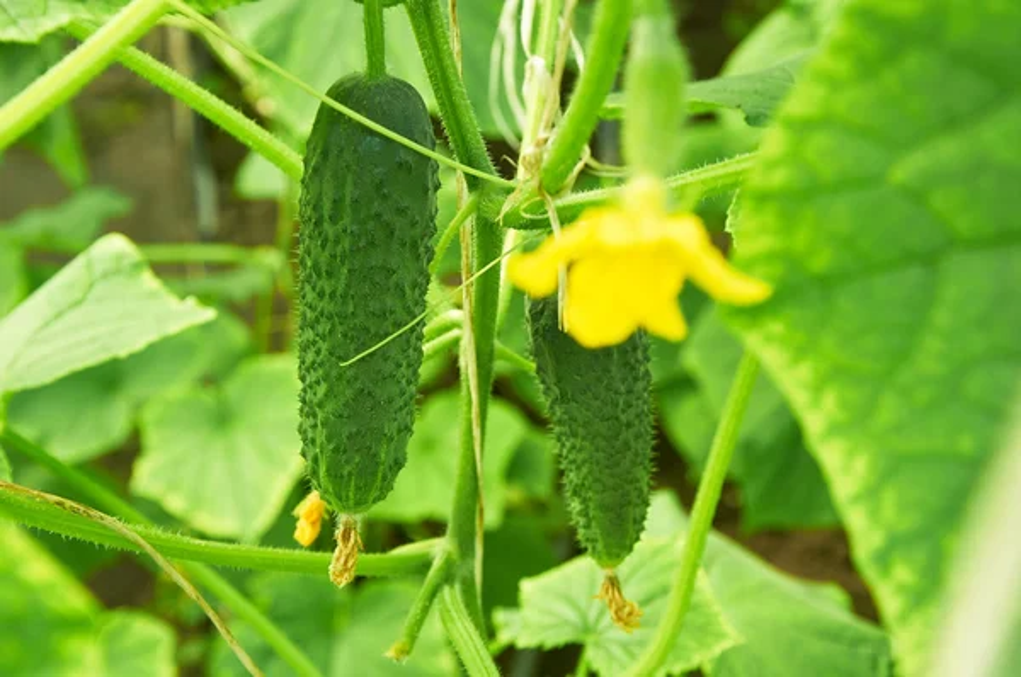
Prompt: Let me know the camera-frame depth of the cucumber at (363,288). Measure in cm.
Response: 44.6 cm

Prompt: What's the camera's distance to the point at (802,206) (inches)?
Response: 13.0 in

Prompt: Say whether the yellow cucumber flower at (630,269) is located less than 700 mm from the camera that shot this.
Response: yep

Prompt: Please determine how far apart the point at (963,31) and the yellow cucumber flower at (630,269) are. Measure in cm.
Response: 7.2 cm

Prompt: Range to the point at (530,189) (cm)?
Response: 44.3 cm

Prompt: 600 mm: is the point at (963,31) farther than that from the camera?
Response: nope

